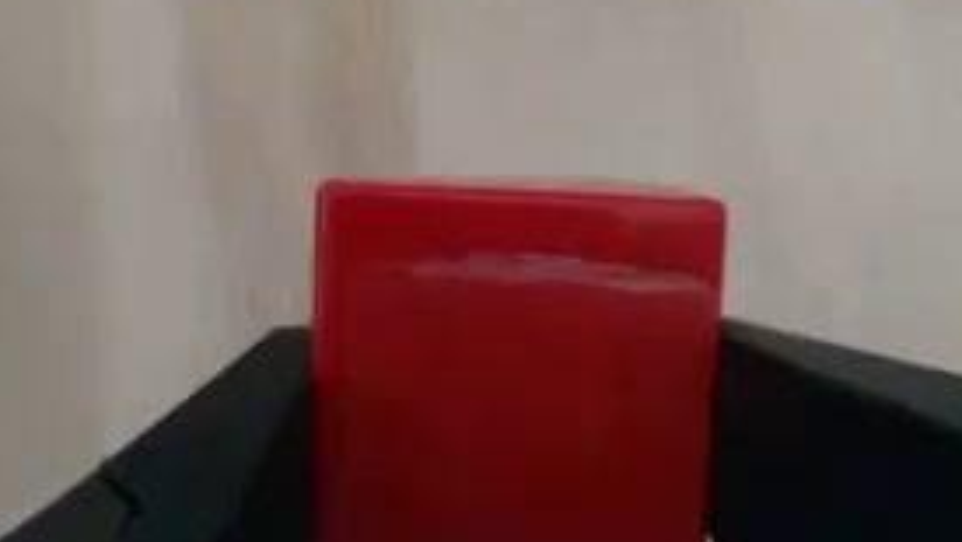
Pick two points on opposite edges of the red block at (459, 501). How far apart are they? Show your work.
Actual span: about 3.1 cm
Edges: (317, 496), (708, 511)
Apparent span = sqrt((708 - 317)^2 + (511 - 496)^2) = 391 px
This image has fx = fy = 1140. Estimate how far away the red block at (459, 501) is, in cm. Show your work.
Depth = focal length * actual span / apparent span = 1140 * 3.1 / 391 = 9.0 cm
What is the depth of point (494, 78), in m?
0.165
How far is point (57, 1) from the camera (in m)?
0.174
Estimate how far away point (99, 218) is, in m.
0.164
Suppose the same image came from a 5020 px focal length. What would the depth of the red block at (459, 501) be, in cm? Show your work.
Depth = focal length * actual span / apparent span = 5020 * 3.1 / 391 = 39.8 cm
